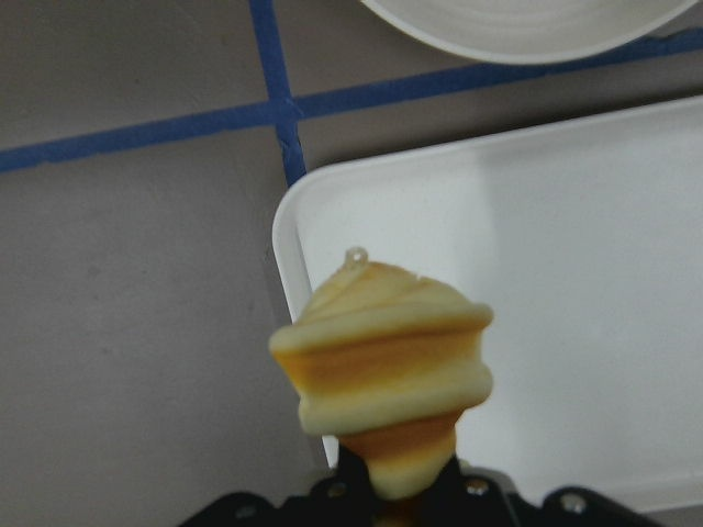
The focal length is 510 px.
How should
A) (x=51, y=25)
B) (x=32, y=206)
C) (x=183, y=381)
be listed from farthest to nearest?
(x=183, y=381), (x=32, y=206), (x=51, y=25)

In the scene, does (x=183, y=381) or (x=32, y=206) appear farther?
(x=183, y=381)

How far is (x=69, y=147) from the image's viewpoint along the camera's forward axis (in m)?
0.24

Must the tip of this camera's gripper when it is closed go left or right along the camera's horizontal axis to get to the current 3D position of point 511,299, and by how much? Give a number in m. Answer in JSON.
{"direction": "right", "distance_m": 0.066}

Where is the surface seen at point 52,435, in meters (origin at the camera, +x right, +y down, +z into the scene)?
(-0.174, 0.098, 0.294)

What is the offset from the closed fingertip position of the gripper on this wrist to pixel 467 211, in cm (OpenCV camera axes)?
(4.1, -8.3, 7.9)

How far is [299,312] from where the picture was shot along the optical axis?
0.25 m

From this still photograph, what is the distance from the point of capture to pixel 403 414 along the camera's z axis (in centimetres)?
12.8

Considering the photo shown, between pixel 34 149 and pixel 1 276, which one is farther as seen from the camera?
pixel 1 276

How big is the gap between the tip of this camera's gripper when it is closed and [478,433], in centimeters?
13.6

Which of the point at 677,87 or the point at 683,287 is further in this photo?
the point at 683,287

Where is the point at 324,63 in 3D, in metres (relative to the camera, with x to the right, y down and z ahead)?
(-0.012, -0.088, 0.221)

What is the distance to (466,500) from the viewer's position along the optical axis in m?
0.11

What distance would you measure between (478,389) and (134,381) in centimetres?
21.5

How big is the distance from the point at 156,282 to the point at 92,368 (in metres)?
0.07

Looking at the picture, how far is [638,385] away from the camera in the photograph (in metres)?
0.27

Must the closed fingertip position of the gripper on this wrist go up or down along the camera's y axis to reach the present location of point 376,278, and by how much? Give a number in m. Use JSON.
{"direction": "up", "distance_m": 0.054}

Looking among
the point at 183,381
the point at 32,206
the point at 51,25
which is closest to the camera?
the point at 51,25

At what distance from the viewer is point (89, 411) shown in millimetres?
287

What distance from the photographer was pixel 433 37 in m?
0.19

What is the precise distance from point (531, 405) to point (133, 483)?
0.773 feet

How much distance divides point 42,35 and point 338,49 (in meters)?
0.13

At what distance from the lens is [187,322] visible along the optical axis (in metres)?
0.27

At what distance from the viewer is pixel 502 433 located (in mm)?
279

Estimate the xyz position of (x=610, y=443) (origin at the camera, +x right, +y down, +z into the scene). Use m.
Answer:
(0.141, 0.098, 0.279)

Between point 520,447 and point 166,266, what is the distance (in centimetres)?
21.3

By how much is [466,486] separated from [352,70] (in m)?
0.17
